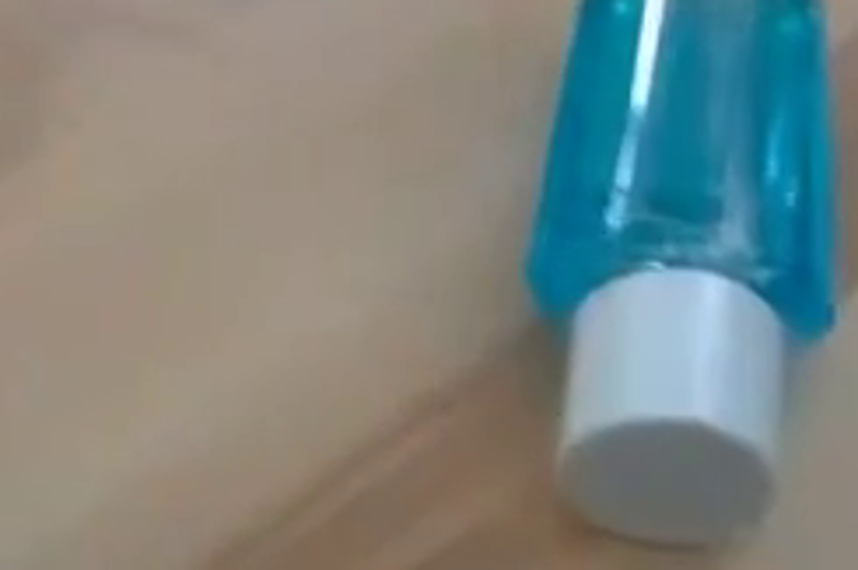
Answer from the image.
Input: Which has the shorter real-world length, the white cap seen at (674, 414) or the small blue bottle?
Output: the white cap
Input: To drag the white cap seen at (674, 414) across to the small blue bottle, does it go up or down in the image?
Output: up
Input: Left or right: in which direction does the white cap seen at (674, 414) need to move to be horizontally centred, with the camera kept still?
Output: left
Input: To be horizontally centred in the wrist-camera photo, does the small blue bottle need to move right or left?
Output: left
